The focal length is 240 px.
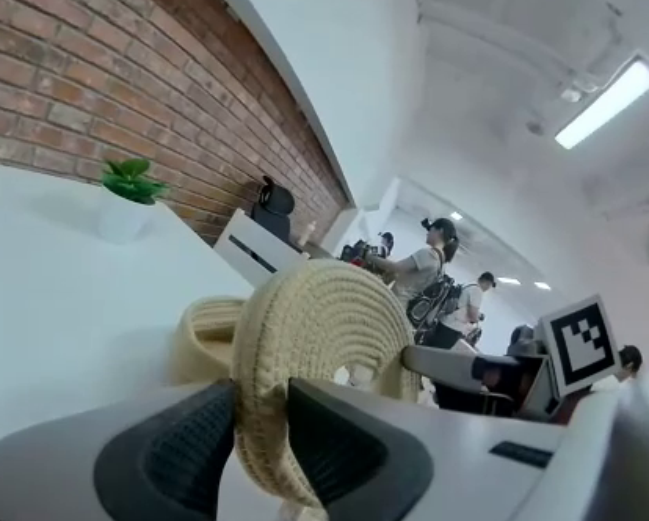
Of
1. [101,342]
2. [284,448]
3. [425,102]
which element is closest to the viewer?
[284,448]

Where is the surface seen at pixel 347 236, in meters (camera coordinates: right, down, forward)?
(0.319, -0.335, 3.347)

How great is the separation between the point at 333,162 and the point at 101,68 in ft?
5.357

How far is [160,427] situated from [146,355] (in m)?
0.235

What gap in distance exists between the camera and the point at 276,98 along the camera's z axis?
979 mm

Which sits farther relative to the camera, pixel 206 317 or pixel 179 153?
pixel 179 153

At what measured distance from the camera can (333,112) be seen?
1.231 meters

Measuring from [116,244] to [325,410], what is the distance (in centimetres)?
47.2

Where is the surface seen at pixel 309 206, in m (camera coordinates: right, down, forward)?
(-0.125, -0.495, 2.150)

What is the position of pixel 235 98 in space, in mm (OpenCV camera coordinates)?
(-316, -655, 785)

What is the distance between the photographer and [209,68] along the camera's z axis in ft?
1.989

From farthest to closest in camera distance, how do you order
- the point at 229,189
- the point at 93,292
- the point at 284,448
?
the point at 229,189 > the point at 93,292 > the point at 284,448

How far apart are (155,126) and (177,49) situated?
255mm

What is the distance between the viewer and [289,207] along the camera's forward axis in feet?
4.543

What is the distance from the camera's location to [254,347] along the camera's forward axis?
0.109 m

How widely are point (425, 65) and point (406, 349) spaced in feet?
10.492

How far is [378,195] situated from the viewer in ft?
10.618

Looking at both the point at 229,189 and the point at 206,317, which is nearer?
the point at 206,317

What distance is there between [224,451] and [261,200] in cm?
125.5

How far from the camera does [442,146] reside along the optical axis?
2990mm

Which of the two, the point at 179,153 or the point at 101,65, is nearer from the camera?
the point at 101,65

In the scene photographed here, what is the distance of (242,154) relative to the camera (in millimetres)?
1012

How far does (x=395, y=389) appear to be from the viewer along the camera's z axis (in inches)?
8.06
